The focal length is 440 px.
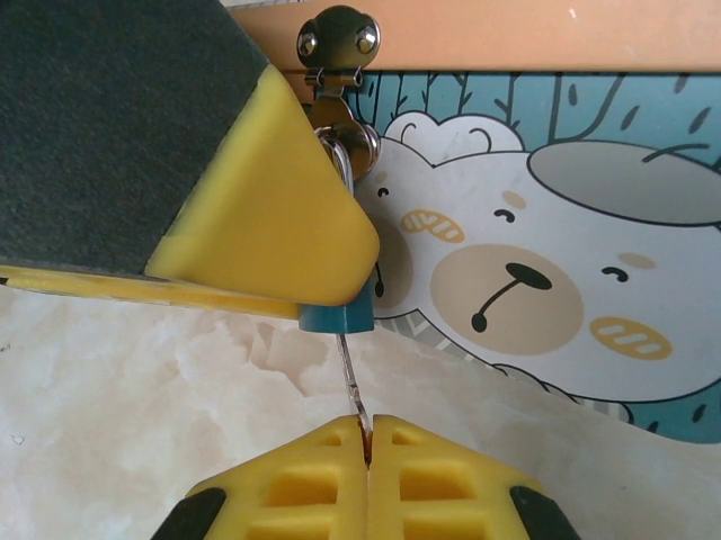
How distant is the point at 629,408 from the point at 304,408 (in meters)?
0.139

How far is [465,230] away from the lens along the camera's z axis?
0.082m

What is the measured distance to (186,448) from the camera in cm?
18.6

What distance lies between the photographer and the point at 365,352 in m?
0.200

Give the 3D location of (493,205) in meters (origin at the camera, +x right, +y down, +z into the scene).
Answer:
(0.023, -0.012, 0.077)

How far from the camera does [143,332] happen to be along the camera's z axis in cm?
22.4

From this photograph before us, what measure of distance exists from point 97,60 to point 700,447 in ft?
0.683

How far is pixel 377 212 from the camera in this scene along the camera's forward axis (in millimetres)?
95

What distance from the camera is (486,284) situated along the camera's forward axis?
83mm

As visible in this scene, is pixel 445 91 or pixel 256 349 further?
pixel 256 349

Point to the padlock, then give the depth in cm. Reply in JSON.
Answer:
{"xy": [336, 321], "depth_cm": 9.0}

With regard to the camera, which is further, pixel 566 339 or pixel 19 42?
pixel 566 339

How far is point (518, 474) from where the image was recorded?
0.068 metres

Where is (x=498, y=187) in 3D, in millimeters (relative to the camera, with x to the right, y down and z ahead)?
(23, -15, 75)

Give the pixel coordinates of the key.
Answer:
[350, 388]

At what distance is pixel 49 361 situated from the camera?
22.2 centimetres

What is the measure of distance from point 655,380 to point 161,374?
20.0cm

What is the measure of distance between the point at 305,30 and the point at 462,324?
0.221ft

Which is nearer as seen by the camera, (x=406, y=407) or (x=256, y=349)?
(x=406, y=407)

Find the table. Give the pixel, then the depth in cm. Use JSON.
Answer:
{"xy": [125, 384], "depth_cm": 20.8}
